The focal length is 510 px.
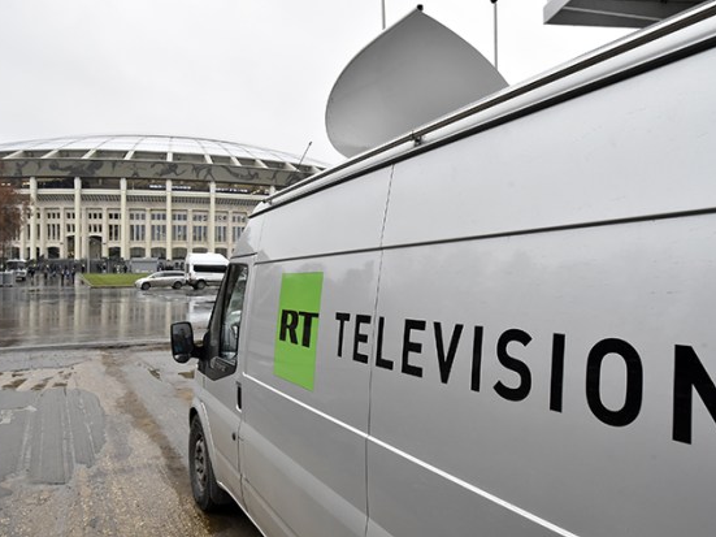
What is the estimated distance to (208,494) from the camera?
359 cm

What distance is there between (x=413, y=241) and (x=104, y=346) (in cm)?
1118

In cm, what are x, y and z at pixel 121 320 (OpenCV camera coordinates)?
(-772, 170, 1640)

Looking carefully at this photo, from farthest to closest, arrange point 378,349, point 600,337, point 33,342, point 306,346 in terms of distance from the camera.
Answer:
point 33,342 > point 306,346 > point 378,349 > point 600,337

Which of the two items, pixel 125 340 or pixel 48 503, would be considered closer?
pixel 48 503

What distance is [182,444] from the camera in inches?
202

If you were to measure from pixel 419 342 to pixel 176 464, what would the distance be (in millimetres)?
3783

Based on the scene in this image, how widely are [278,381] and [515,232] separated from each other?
1602mm

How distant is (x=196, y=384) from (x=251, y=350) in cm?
127

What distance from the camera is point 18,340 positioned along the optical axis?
12.0 metres

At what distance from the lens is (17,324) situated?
49.6ft

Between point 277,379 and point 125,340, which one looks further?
point 125,340

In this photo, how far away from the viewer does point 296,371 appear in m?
2.40

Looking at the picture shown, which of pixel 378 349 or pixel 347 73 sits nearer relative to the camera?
pixel 378 349

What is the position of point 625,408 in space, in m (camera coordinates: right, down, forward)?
(0.56, 0.30, 1.09)

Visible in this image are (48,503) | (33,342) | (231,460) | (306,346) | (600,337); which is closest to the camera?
(600,337)

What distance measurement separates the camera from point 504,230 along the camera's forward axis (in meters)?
1.43

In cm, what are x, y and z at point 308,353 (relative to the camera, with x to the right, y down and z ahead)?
(-22, 38, 231)

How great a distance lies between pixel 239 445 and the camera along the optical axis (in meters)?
3.00

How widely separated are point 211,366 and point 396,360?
2.26 m

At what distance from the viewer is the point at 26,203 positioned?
166ft

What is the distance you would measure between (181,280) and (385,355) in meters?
40.9

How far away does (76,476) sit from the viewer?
4.24m
